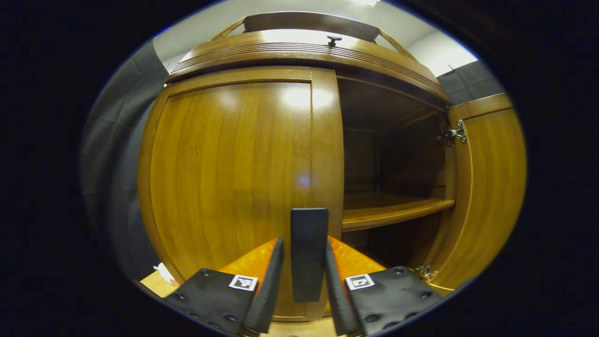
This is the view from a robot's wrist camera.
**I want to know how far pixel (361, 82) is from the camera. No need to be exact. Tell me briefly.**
I'd say 0.17 meters.

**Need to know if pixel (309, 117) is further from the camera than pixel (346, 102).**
No

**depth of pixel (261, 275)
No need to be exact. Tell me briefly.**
Pixel (261, 275) sits about 0.07 meters away.

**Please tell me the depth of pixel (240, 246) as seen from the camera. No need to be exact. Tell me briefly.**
0.14 meters from the camera.

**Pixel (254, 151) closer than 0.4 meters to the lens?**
Yes

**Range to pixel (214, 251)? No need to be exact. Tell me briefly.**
0.13 meters, roughly.

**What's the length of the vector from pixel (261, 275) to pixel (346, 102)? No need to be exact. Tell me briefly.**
~0.31 meters

